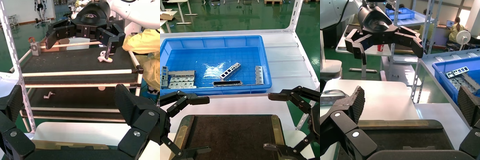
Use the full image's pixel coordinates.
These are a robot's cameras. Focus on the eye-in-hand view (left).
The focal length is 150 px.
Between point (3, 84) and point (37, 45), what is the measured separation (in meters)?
1.16

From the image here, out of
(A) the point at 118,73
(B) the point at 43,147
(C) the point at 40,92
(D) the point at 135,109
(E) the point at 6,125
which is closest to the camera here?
(E) the point at 6,125

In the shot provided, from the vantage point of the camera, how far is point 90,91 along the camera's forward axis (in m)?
1.66

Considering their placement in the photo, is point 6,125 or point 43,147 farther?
point 43,147

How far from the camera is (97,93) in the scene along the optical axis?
5.324 feet

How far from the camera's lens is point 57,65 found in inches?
54.78

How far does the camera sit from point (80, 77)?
1.17 meters

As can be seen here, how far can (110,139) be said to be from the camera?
2.285 ft

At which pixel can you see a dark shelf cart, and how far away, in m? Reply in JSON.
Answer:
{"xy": [78, 63], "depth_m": 1.402}

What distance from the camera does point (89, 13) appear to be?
329 mm

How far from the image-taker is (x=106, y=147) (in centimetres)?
61.4

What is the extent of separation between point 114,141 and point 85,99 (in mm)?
866

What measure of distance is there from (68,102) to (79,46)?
85.2 centimetres

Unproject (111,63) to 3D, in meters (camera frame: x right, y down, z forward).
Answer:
(0.268, -0.141, 1.318)

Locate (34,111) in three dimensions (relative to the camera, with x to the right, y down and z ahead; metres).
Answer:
(-0.470, 0.324, 1.455)

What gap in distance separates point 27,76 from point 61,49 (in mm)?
730

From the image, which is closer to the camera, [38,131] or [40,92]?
[38,131]

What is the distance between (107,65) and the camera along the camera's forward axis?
4.269 ft
